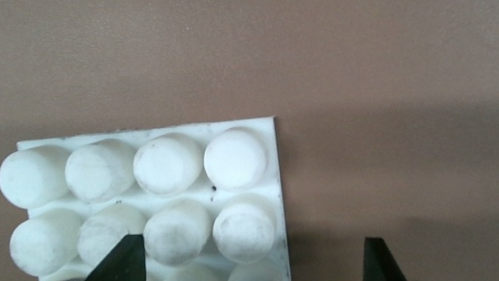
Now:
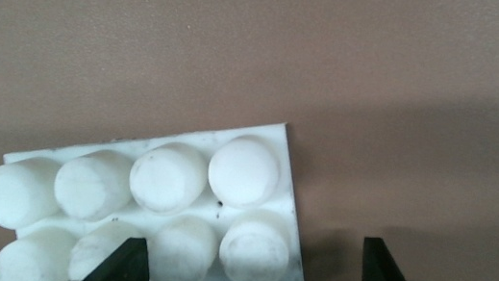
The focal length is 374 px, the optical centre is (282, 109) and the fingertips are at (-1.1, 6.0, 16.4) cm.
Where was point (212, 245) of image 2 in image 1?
[206, 224]
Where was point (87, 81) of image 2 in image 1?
[93, 76]
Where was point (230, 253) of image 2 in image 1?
[222, 231]
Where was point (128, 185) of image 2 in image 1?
[132, 170]
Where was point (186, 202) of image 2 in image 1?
[183, 186]
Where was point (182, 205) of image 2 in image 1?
[180, 188]
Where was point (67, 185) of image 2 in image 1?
[77, 169]
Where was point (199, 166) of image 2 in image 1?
[195, 154]
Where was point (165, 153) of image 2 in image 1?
[165, 142]
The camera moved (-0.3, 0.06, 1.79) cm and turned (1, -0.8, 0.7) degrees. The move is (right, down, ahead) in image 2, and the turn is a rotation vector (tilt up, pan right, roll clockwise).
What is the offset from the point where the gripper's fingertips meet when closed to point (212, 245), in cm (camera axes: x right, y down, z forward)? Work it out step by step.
In image 1: (206, 224)
Lens distortion: small
Without the rotation = (206, 224) rotated by (-1, 0.8, -0.7) degrees = (212, 232)
Shift in y = 232 - 245 = -13 px
Pixels from centre = 232 - 109 = 123 px
Depth = (focal length * move down - pixels from centre * move ahead) / shift = (374 * 0.06 - 123 * 1.79) / (-13) = (22.44 - 220.17) / (-13) = -197.73 / (-13) = 15.2 cm
Right of the camera = (x - centre x) * depth / focal length = (212 - 282) * 15.2 / 374 = -2.8 cm
Down from the camera = (y - centre y) * depth / focal length = (245 - 109) * 15.2 / 374 = 5.5 cm
From the fingertips = (right, down, depth) - fingertips = (-2.8, 5.5, 15.2) - (-1.1, 6.0, 16.4) = (-1.7, -0.5, -1.2) cm
If I closed now, would that point be between the fingertips? yes
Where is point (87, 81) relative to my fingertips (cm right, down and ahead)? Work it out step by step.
In image 1: (93, 76)
Lens distortion: small, but the parallax is too slight for a reliable depth
Depth ≈ 16.4 cm
Right of the camera ≈ -8.7 cm
Down from the camera ≈ -1.2 cm
From the fingertips = (right, down, depth) - fingertips = (-8.7, -1.2, 16.4) - (-1.1, 6.0, 16.4) = (-7.6, -7.2, 0.0) cm
If I closed now, would that point be between the fingertips? no
